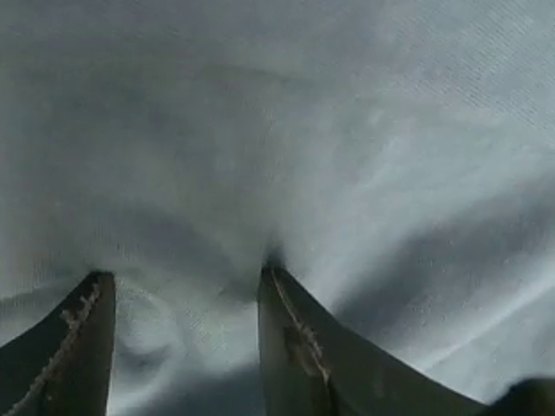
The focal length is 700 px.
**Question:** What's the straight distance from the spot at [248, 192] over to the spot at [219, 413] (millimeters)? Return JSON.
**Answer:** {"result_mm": 67}

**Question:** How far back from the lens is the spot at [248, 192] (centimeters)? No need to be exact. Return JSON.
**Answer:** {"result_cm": 14}

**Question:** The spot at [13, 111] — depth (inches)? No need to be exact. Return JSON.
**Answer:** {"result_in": 5}

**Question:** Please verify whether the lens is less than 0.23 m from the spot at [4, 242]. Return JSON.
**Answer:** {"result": true}

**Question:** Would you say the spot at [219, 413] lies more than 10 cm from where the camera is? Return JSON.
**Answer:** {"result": true}

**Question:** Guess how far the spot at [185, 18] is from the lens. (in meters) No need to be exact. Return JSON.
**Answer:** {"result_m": 0.12}

